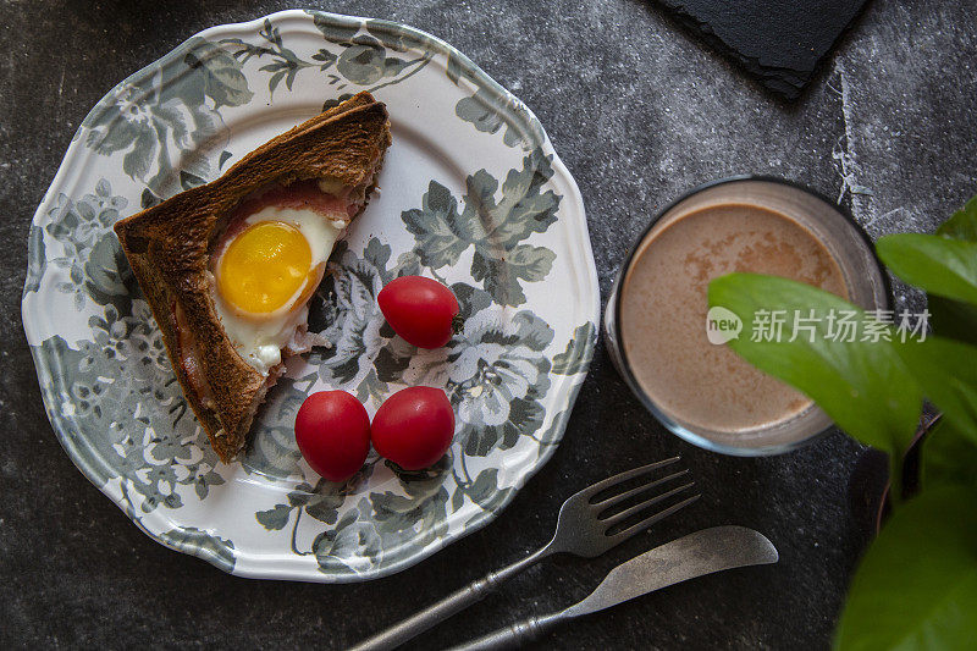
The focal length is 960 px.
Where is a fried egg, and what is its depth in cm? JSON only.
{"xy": [272, 274], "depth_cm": 35.8}
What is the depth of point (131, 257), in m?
0.357
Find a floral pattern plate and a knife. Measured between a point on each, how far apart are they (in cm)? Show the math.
Floral pattern plate: at (418, 221), depth ≈ 37.2 cm
Knife: at (646, 579), depth ≈ 35.8 cm
Gap across the image ≈ 16.0 cm
Depth gap = 37.2 - 35.8 = 1.4 cm
Distance = √(gap across the image² + depth gap²) = √(16.0² + 1.4²) = 16.1 cm
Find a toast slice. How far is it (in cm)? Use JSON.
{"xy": [196, 240], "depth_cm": 35.7}
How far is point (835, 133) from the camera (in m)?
0.384
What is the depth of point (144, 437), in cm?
36.0
